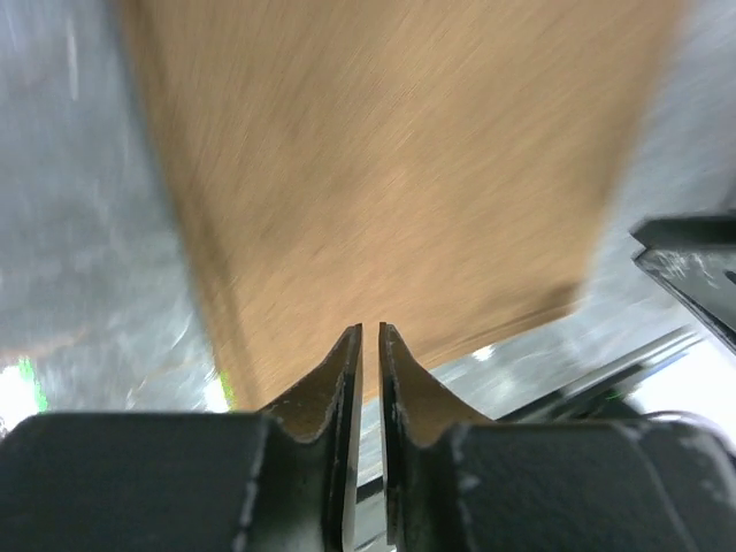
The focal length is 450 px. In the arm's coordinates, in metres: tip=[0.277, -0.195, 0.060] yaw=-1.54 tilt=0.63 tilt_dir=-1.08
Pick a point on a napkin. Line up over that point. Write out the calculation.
Napkin: at (380, 173)
Where the gripper would land: (298, 259)
Error right in the image ≈ 0.040 m
Error up in the image ≈ 0.029 m
Image right, in the arm's axes = (cos(yaw), sin(yaw)) = (cos(-1.54), sin(-1.54)) = (0.031, -1.000)
Image up, in the arm's axes = (-sin(yaw), cos(yaw)) = (1.000, 0.031)
Move = error right × image right + error up × image up = 0.040 × (0.031, -1.000) + 0.029 × (1.000, 0.031) = (0.030, -0.039) m
Goal = tip + move = (0.277, -0.195) + (0.030, -0.039) = (0.307, -0.234) m
Length of the move = √(0.030² + (-0.039)²) = 0.049 m
Lined up before the move (within 0.02 m)? 0.049 ≥ 0.02, so no
